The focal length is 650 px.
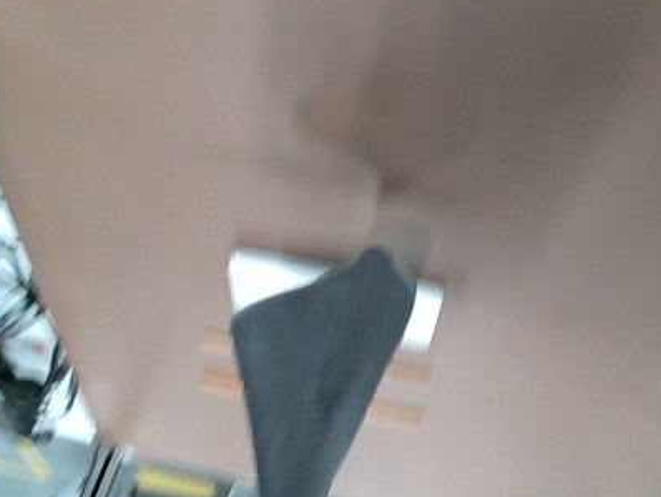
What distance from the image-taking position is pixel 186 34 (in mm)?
519

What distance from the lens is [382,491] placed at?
3.881 feet

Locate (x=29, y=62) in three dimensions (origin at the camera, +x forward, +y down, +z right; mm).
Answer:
(575, -159, -256)

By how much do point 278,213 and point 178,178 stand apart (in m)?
0.10

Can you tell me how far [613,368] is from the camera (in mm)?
736

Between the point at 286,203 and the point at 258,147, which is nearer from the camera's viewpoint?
the point at 258,147

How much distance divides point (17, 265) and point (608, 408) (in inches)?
31.23

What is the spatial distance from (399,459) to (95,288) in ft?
1.82

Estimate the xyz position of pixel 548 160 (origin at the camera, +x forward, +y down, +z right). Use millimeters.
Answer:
(529, -74, 183)

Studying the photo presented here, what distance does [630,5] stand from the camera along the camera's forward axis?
0.42m

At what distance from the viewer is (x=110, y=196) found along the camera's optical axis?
27.10 inches

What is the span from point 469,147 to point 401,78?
0.08 meters

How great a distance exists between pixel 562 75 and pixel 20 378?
973mm

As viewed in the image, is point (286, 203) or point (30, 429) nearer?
point (286, 203)

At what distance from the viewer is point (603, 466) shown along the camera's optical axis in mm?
935

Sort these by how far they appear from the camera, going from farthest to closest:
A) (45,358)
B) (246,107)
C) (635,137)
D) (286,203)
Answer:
(45,358), (286,203), (246,107), (635,137)

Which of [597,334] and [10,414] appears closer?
[597,334]

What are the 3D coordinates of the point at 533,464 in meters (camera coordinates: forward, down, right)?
(0.974, 0.340, 0.320)

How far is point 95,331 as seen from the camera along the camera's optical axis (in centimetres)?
91.7

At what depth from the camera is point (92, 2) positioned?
518mm

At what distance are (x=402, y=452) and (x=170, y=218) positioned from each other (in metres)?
0.57

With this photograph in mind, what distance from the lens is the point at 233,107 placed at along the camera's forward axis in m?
0.56

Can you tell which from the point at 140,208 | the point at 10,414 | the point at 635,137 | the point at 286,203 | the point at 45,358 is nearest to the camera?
the point at 635,137
